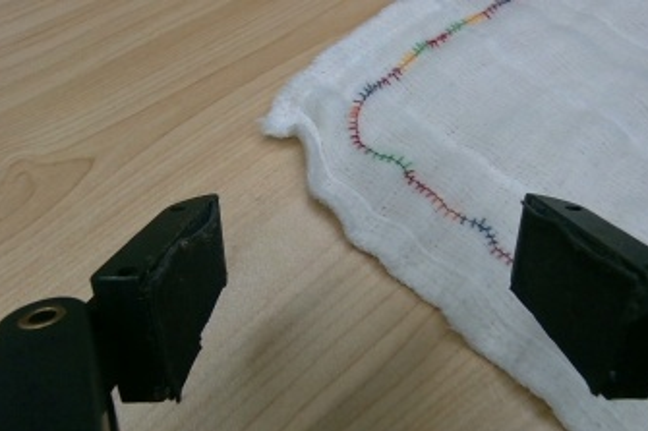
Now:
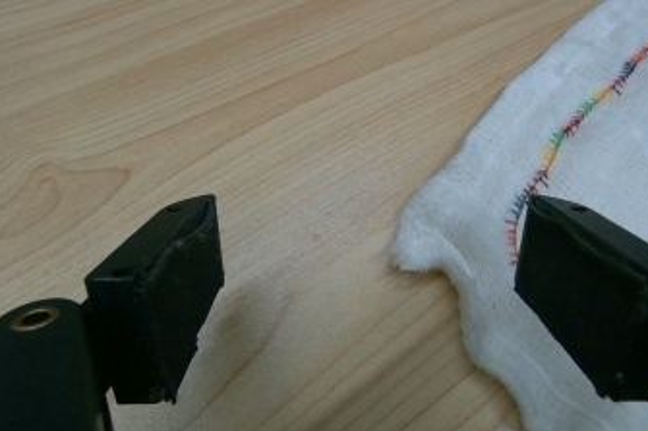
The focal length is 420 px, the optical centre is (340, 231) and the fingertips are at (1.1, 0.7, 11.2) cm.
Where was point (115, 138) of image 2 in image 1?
[78, 132]
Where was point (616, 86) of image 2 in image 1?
[487, 11]
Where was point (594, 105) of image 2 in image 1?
[463, 25]
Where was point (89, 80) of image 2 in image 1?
[52, 85]
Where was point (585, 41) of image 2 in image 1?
out of view
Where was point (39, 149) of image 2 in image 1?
[13, 149]
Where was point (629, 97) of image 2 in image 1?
[497, 20]
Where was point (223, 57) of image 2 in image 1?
[169, 53]
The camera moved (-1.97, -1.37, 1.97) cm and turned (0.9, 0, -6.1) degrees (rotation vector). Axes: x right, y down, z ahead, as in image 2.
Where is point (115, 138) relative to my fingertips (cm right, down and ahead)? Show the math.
In image 1: (78, 132)
Lens distortion: small
Corrected for the turn = (78, 132) rotated by (-0.9, 0, 6.1) degrees = (91, 112)
Shift in y = 112 - 138 = -26 px
Pixels from centre = 112 - 231 = -119 px
Depth = (focal length * move down - pixels from centre * move ahead) / shift = (420 * (-1.37) - (-119) * 1.97) / (-26) = (-575.4 - (-234.43)) / (-26) = -340.97 / (-26) = 13.1 cm
Right of the camera = (x - centre x) * depth / focal length = (115 - 340) * 13.1 / 420 = -7.0 cm
Down from the camera = (y - centre y) * depth / focal length = (138 - 231) * 13.1 / 420 = -2.9 cm
From the fingertips = (right, down, depth) - fingertips = (-7.0, -2.9, 13.1) - (1.1, 0.7, 11.2) = (-8.1, -3.6, 1.9) cm
Between the fingers? no
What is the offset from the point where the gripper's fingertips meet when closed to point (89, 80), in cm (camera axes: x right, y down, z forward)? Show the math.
In image 1: (52, 85)
Lens distortion: small, but the point shifts too little to triangulate reliably
Depth ≈ 14.2 cm
Right of the camera = (x - centre x) * depth / focal length = (89 - 340) * 14.2 / 420 = -8.5 cm
Down from the camera = (y - centre y) * depth / focal length = (80 - 231) * 14.2 / 420 = -5.1 cm
From the fingertips = (right, down, depth) - fingertips = (-8.5, -5.1, 14.2) - (1.1, 0.7, 11.2) = (-9.6, -5.8, 3.0) cm
Between the fingers? no
